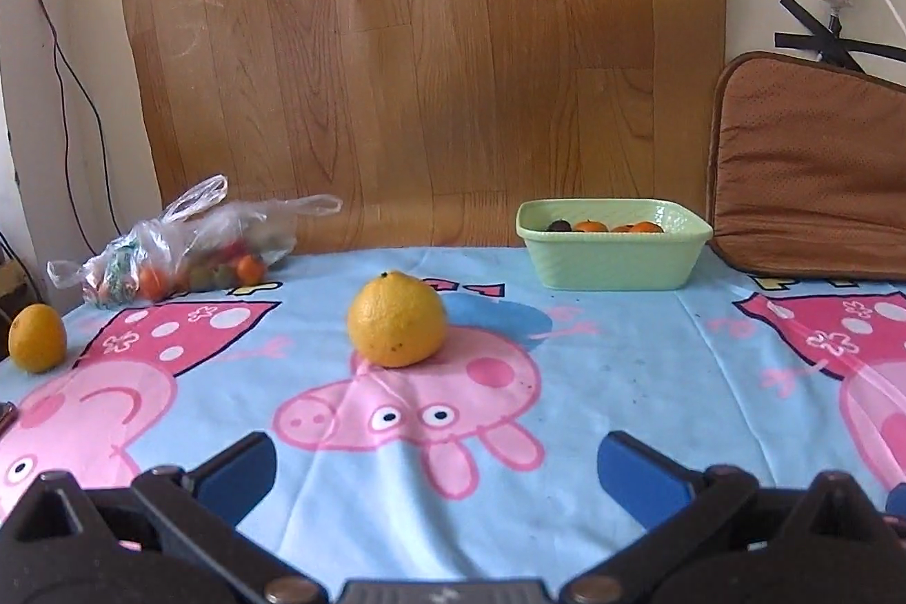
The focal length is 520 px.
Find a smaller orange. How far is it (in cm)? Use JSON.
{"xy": [36, 337], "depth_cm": 35.5}
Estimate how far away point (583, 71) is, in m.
0.50
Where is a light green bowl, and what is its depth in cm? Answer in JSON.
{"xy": [613, 251], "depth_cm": 39.4}
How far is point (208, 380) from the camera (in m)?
0.34
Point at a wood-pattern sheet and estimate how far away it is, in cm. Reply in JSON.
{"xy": [423, 72], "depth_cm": 52.8}
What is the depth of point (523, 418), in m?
0.28
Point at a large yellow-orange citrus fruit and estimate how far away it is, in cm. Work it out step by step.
Location: (397, 318)
Edges: (351, 342), (440, 298)
Apparent size = √((440 − 351)² + (342 − 298)²) = 99 px
Real size ≈ 6.3 cm
Distance = focal length × real size / apparent size = 520 × 6.3 / 99 = 33.1 cm
